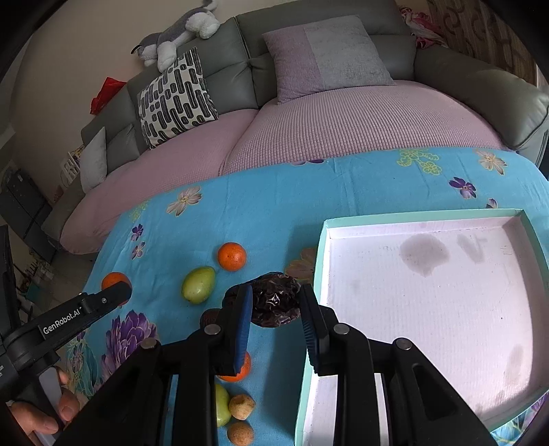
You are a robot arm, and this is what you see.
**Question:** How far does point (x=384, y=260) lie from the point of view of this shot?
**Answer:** about 19.4 centimeters

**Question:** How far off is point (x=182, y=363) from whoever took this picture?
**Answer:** about 5.7 centimeters

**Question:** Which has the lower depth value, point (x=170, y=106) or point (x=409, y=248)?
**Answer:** point (x=409, y=248)

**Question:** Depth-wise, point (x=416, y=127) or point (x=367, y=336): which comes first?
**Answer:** point (x=367, y=336)

